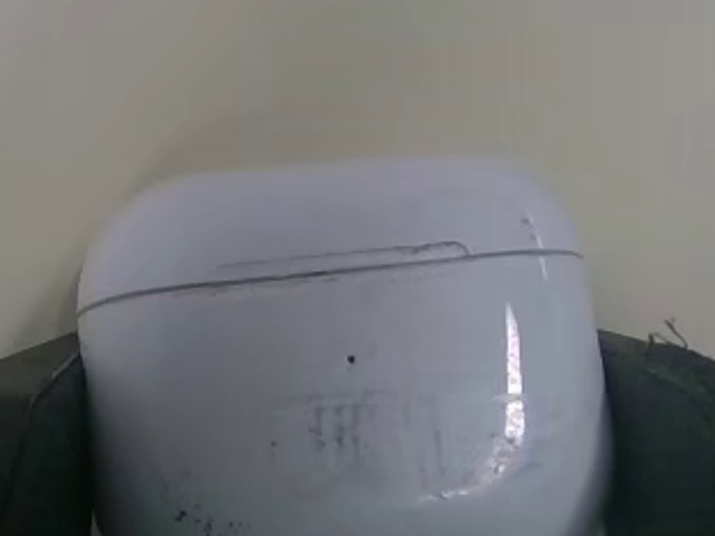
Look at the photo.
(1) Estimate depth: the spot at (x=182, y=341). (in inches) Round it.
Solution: 3 inches
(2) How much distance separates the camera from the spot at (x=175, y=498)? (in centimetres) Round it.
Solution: 8 centimetres
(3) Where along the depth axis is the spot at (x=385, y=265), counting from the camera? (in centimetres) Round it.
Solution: 9 centimetres
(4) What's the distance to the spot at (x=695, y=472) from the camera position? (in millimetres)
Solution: 76 millimetres
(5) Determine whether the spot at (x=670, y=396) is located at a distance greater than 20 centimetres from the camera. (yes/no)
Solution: no
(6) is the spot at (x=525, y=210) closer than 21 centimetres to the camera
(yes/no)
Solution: yes
